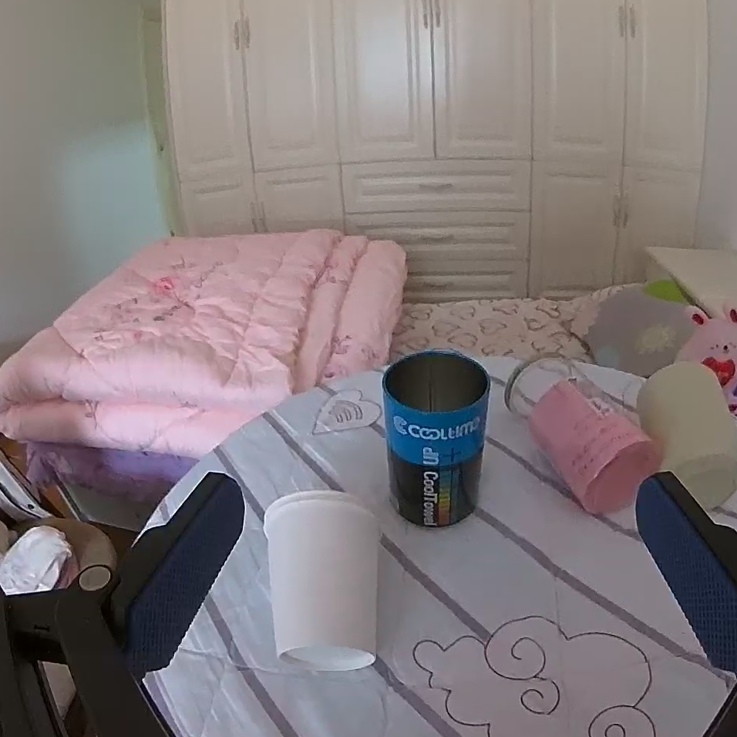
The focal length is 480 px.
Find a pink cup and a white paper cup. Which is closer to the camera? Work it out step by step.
Pink cup: pixel (603, 456), depth ≈ 29.1 cm
White paper cup: pixel (321, 533), depth ≈ 23.7 cm
Depths: 23.7 < 29.1
Answer: white paper cup
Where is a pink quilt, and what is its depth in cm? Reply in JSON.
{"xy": [196, 334], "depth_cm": 90.4}
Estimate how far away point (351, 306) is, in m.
1.16
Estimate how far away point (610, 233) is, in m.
1.93
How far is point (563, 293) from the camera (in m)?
2.07
